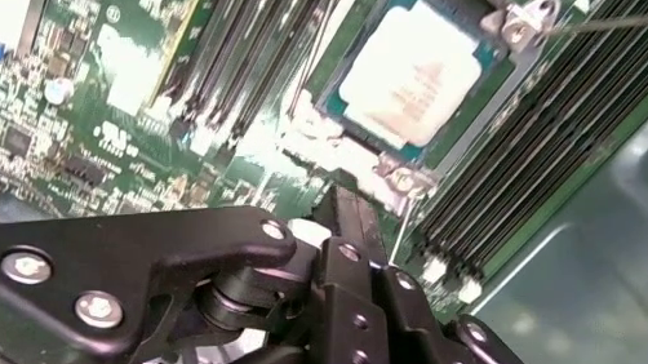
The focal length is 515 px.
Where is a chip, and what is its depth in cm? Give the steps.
Pixel: (415, 72)
Edges: (370, 133), (449, 22)
Apparent size = sqrt((449 - 370)^2 + (133 - 22)^2) = 136 px
Real size ≈ 4.9 cm
Depth = focal length * real size / apparent size = 515 * 4.9 / 136 = 18.6 cm
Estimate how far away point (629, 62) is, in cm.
19.2
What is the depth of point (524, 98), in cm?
20.3
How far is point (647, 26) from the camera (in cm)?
18.5
